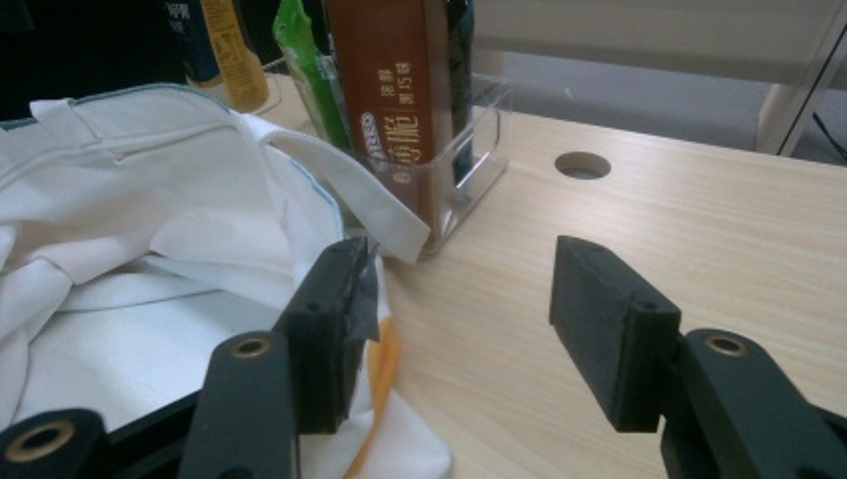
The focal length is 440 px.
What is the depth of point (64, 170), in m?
0.290
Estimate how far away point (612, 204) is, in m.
0.353
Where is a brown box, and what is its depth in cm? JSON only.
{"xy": [390, 32], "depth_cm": 22.7}
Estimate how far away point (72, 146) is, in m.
0.272
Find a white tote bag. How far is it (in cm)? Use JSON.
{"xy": [172, 222], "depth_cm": 33.0}
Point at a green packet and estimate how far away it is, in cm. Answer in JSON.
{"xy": [310, 64], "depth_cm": 26.4}
